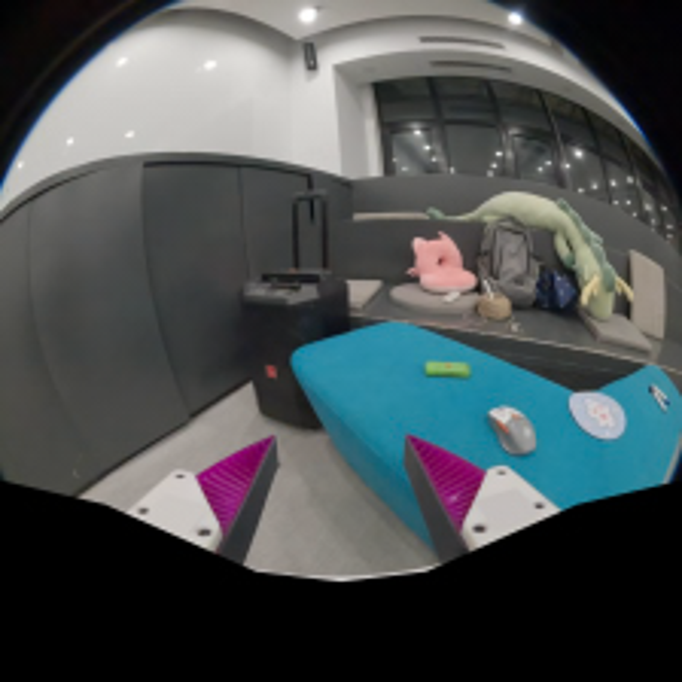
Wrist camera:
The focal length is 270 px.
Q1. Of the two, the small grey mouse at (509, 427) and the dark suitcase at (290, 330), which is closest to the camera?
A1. small grey mouse

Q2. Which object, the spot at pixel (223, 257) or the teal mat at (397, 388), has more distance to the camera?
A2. spot at pixel (223, 257)

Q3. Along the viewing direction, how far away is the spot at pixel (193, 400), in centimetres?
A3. 105.8

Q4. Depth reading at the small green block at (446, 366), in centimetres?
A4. 61.0

